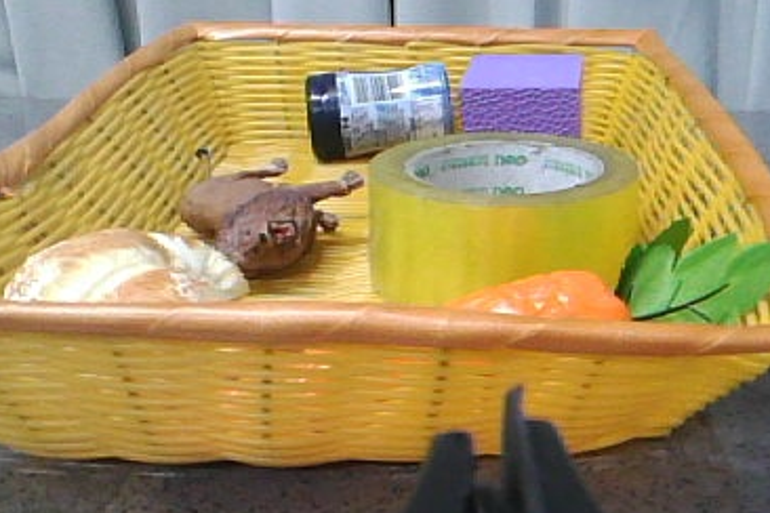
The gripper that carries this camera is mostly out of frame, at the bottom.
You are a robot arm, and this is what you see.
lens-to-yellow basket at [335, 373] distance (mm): 271
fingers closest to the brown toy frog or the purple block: brown toy frog
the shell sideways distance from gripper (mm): left: 111
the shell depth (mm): 313
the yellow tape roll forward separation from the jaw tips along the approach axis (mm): 254
